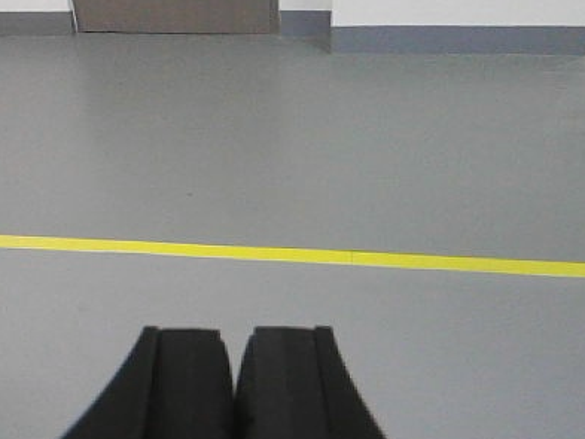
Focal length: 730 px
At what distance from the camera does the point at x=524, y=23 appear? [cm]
About 279.8 cm.
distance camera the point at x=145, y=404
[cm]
About 10.6 cm.
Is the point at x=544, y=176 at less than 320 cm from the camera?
Yes.
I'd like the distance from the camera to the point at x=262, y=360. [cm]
About 11.8 cm.
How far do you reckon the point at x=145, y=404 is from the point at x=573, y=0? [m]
About 2.955 m.
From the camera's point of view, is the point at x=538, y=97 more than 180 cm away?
Yes.
